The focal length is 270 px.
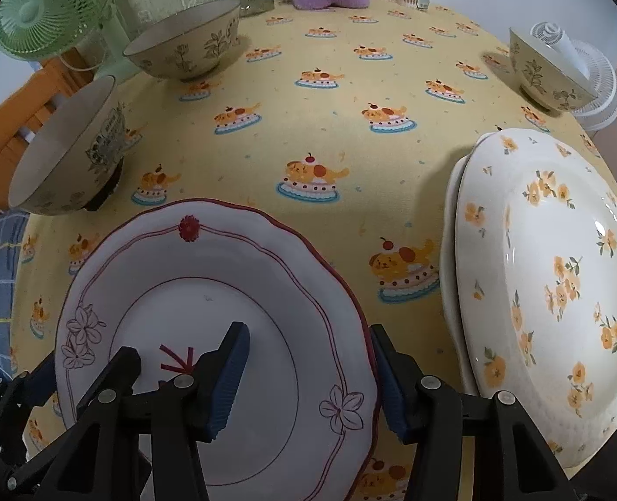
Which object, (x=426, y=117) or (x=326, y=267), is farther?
(x=426, y=117)

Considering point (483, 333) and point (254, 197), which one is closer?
point (483, 333)

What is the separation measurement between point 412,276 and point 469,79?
235 millimetres

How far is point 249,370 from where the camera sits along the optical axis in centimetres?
11.6

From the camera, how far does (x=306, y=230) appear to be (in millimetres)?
147

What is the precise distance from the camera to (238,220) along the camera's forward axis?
11.8 cm

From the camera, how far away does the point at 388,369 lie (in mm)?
84

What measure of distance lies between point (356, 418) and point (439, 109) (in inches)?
8.75

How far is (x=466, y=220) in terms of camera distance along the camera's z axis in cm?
9.8

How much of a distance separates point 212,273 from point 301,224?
0.180 feet

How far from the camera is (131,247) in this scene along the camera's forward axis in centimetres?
12.1

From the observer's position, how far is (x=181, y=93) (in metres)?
0.215

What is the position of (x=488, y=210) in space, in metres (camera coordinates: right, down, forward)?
(0.079, -0.019, 0.098)

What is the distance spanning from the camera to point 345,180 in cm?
15.7

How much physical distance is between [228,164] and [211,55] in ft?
0.429

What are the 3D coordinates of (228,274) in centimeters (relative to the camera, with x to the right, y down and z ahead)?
(-3.9, 1.1, 12.6)

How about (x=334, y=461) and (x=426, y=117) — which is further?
(x=426, y=117)

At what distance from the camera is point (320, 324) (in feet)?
0.336

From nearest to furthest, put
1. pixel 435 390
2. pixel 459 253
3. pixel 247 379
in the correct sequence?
pixel 435 390 → pixel 459 253 → pixel 247 379

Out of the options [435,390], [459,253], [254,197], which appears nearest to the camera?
[435,390]

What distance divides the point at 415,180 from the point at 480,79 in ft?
0.636

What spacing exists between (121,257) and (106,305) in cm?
3.1

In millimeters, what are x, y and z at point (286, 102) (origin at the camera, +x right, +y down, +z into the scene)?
(-17, -119, 191)
